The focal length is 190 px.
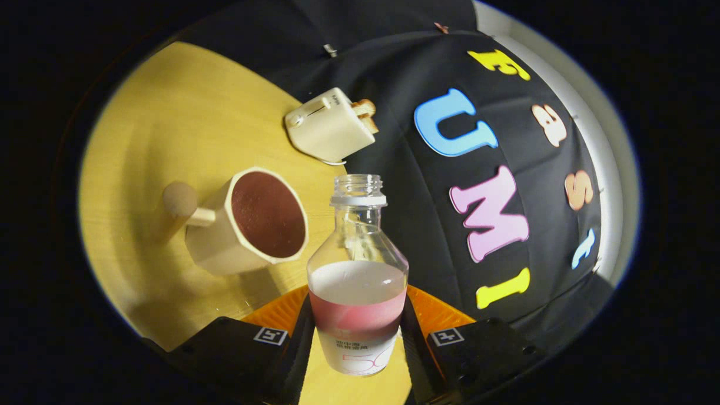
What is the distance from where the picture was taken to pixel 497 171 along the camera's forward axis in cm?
61.7

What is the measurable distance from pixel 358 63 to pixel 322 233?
1.083m

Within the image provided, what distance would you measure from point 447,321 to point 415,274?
0.694 meters

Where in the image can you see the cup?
(248,223)

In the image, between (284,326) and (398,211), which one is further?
(398,211)

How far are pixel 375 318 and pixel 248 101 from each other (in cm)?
52.0

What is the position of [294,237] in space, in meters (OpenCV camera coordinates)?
(-0.050, 0.030, 0.139)

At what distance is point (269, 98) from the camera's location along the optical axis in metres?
0.451

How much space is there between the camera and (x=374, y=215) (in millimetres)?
105

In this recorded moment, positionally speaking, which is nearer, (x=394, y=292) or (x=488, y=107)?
(x=394, y=292)

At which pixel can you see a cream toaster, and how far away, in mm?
(329,128), 398 mm

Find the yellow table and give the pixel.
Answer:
[175,117]

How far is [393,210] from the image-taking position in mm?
738

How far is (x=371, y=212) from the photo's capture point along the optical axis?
10.4cm

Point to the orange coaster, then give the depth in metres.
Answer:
(437, 311), 0.091 metres

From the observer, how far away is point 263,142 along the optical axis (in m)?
0.328

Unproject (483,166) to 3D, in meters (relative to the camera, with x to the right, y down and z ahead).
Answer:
(0.486, -0.167, 0.637)

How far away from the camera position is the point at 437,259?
2.222ft

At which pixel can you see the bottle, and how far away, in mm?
(357, 282), 91 mm

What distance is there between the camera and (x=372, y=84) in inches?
31.32

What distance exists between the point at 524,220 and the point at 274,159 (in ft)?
2.912
